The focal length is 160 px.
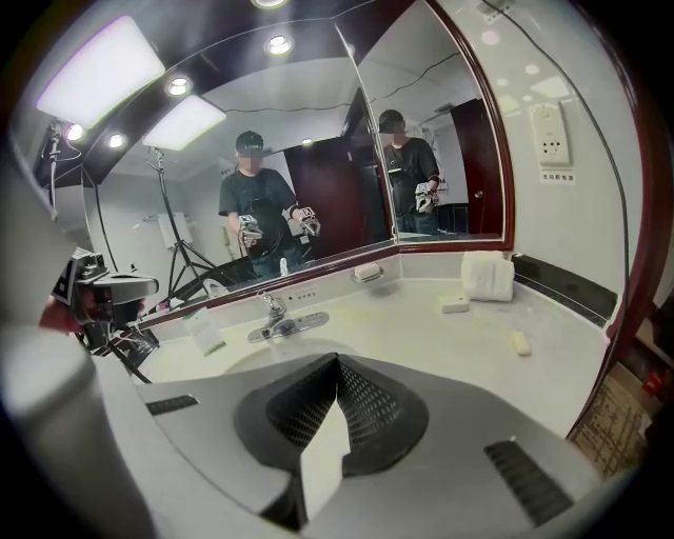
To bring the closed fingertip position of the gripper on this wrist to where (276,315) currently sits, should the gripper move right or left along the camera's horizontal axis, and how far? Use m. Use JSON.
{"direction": "left", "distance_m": 0.168}

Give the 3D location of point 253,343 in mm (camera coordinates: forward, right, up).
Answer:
(435, -265, -216)

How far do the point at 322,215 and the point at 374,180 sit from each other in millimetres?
697

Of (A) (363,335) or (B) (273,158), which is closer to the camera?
(A) (363,335)

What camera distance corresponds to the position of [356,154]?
1.483 m

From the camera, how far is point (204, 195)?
1.444 metres

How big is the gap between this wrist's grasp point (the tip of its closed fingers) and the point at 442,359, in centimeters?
28.1

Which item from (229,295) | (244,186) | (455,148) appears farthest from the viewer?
(455,148)

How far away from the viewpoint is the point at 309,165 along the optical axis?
144.9cm

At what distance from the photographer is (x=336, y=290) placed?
1.820 feet

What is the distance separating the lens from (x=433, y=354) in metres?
0.275

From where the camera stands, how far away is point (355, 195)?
161.7cm

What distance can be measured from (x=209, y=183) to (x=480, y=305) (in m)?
2.474

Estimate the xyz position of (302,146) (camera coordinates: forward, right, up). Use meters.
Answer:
(1.377, -0.377, 1.321)

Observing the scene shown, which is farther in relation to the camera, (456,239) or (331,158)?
(331,158)

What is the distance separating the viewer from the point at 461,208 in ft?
6.085

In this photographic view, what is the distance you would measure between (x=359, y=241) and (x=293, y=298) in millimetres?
1374

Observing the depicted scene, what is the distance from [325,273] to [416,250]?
0.318m

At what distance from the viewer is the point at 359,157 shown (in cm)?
149.8

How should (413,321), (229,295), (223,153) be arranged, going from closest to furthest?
(413,321) → (229,295) → (223,153)

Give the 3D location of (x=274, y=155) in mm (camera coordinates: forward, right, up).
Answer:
(1634, -805, 1478)

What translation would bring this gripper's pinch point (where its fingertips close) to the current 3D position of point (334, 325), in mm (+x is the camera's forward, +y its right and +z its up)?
(337, -7, -96)

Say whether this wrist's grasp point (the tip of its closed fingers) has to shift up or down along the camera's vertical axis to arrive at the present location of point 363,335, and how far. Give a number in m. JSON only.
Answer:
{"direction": "down", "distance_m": 0.101}

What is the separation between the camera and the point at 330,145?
1418 mm

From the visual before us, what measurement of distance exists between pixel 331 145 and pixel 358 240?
3.558 ft

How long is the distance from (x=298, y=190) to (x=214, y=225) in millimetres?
1118

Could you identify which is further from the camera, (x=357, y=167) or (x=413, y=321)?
(x=357, y=167)
